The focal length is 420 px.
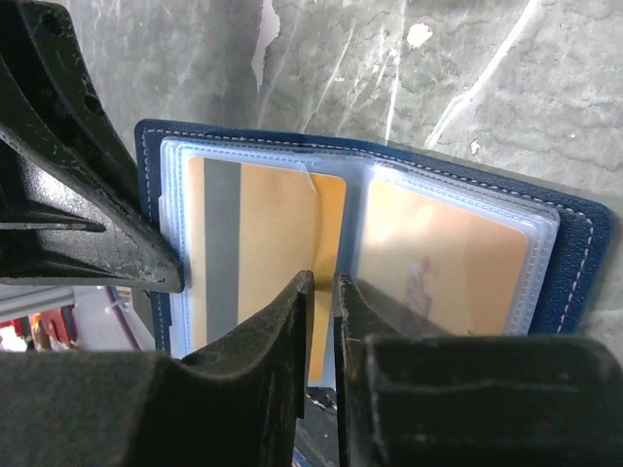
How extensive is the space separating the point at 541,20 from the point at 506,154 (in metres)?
0.032

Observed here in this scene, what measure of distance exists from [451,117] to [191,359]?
92 mm

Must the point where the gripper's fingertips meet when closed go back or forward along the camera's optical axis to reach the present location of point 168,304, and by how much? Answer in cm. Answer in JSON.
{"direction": "forward", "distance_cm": 2.5}

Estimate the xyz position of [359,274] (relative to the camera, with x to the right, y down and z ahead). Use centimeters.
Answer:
(1.7, 1.5, 14.9)

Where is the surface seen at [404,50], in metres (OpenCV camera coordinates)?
(0.029, -0.056, 0.127)

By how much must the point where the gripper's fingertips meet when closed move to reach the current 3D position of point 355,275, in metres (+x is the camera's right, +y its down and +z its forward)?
(0.012, -0.003, 0.001)

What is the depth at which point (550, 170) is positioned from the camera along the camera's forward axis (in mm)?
99

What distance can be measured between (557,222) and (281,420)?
0.250ft

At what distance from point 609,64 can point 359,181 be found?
0.244ft

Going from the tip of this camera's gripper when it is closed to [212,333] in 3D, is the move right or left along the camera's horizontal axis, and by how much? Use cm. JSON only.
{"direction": "left", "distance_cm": 4.4}

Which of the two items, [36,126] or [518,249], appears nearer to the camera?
[518,249]

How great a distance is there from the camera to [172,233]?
0.159 m

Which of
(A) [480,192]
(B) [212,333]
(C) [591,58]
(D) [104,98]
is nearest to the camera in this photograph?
(C) [591,58]

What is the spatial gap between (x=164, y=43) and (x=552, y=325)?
26.1cm

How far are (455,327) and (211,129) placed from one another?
101 millimetres

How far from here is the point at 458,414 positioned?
0.101ft

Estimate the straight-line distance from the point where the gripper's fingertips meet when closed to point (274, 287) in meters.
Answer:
0.020

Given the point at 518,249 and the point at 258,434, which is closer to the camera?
the point at 258,434

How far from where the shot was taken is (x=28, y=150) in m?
0.148

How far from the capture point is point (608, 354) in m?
0.033

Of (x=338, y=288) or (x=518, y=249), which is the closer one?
(x=518, y=249)

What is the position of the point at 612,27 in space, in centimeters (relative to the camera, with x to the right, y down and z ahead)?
(6.4, -4.4, 8.4)

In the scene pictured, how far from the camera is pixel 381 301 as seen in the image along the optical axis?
0.143 meters

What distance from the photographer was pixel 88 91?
0.580 ft

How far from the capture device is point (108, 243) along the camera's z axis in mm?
164

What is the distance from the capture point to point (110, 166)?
16.7 centimetres

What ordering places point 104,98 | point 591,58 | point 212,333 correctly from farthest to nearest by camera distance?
1. point 104,98
2. point 212,333
3. point 591,58
